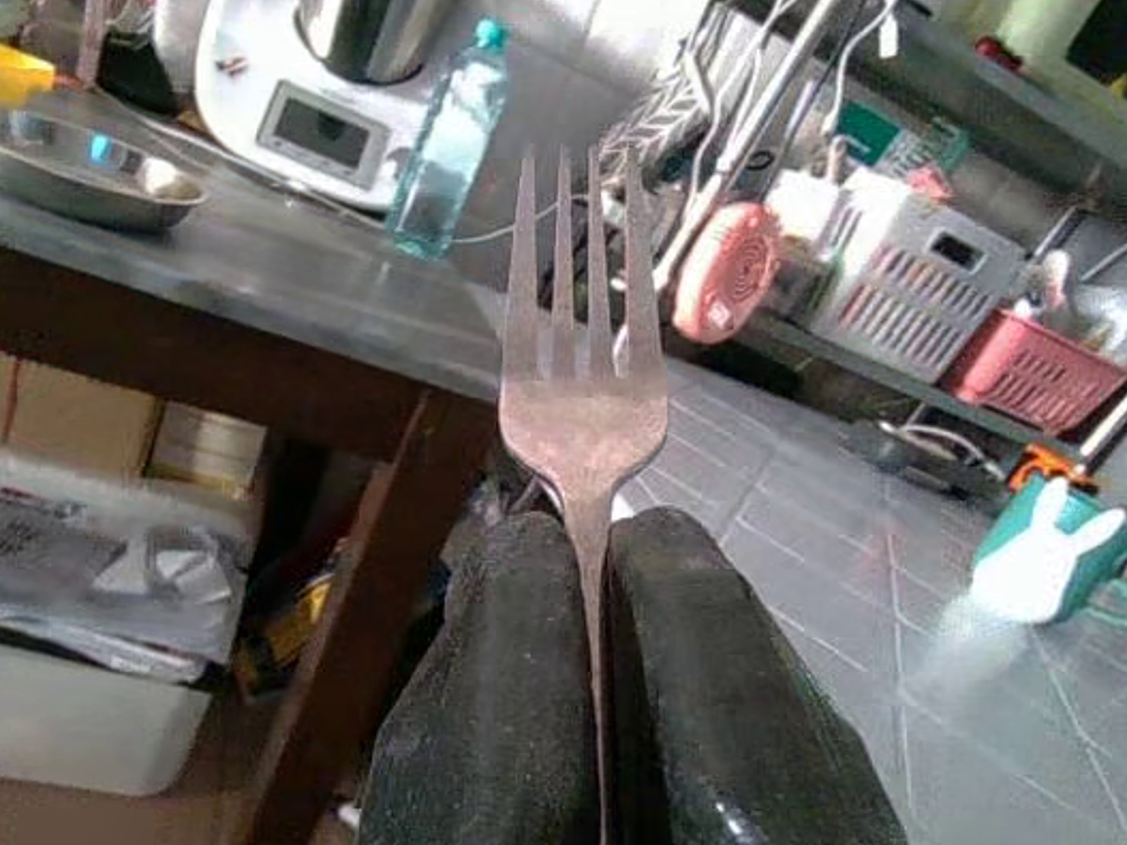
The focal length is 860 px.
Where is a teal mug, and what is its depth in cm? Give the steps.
Position in the image: (1055, 552)
Opposite edges: (1045, 622), (1103, 510)
Size in the image = √((1103 − 1045)² + (622 − 510)²) = 126 px
Actual size ≈ 8.8 cm
Depth = focal length × actual size / size in the image = 860 × 8.8 / 126 = 60.1 cm
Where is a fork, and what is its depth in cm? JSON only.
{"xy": [584, 413], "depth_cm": 12.2}
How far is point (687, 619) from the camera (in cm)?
7.1
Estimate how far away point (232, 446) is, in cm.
116.0
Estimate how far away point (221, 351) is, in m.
0.60
